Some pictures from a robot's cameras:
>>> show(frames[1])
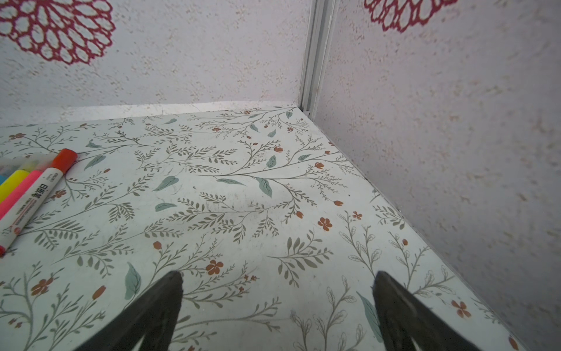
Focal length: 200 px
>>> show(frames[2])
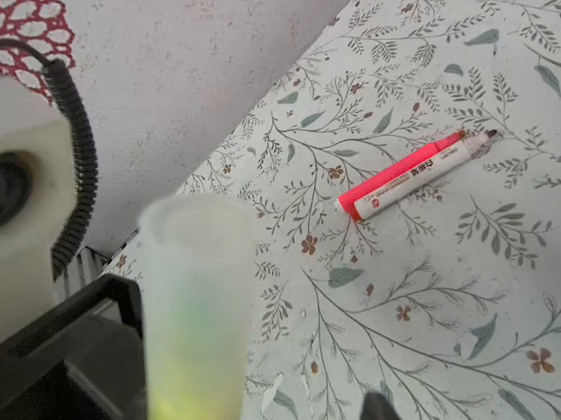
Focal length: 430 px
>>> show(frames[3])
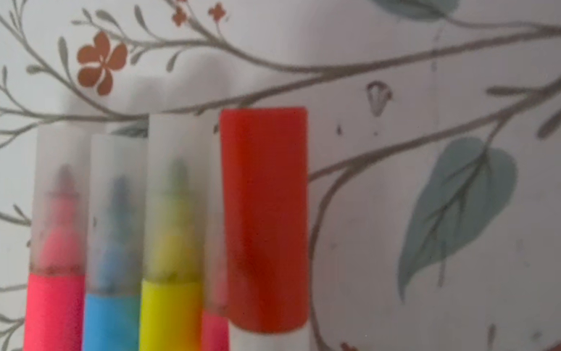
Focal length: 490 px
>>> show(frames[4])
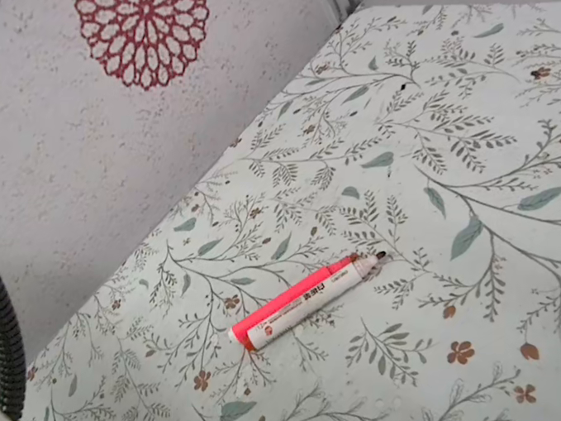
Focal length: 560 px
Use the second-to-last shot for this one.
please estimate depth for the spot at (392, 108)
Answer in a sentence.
Measured from the camera, the spot at (392, 108) is 10.6 centimetres away.
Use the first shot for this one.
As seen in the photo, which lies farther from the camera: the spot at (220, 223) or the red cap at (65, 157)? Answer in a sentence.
Seen from the camera, of the spot at (220, 223) and the red cap at (65, 157) the further one is the red cap at (65, 157).
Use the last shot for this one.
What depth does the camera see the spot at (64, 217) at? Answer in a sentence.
The spot at (64, 217) lies at roughly 66.5 centimetres from the camera.
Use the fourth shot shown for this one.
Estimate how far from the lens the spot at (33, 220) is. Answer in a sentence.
Looking through the camera, the spot at (33, 220) is about 64.2 centimetres away.
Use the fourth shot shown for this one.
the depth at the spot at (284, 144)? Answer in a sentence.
Relative to the camera, the spot at (284, 144) sits at a depth of 63.3 centimetres.
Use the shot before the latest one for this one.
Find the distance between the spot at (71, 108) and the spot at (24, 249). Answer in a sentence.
Measured in 3D, the distance from the spot at (71, 108) to the spot at (24, 249) is 4.2 centimetres.
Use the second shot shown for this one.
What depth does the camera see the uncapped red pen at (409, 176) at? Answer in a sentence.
The range from the camera to the uncapped red pen at (409, 176) is 36.0 centimetres.
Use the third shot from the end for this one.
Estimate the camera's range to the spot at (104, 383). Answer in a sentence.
Relative to the camera, the spot at (104, 383) sits at a depth of 11.6 centimetres.
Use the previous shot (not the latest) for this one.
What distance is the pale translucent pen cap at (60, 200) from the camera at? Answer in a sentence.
The pale translucent pen cap at (60, 200) is at a depth of 12.0 centimetres.
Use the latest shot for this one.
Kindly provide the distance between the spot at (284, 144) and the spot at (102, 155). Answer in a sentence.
A straight line from the spot at (284, 144) to the spot at (102, 155) would be 23.0 centimetres long.
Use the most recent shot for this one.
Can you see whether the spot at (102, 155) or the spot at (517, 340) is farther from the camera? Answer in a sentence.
Of the spot at (102, 155) and the spot at (517, 340), the camera is farther from the spot at (102, 155).
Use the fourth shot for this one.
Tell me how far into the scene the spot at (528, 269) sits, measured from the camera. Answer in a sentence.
Along the camera's viewing axis, the spot at (528, 269) is 38.9 centimetres out.
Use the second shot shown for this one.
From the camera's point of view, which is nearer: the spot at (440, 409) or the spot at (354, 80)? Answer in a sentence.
Out of the spot at (440, 409) and the spot at (354, 80), closest to the camera is the spot at (440, 409).
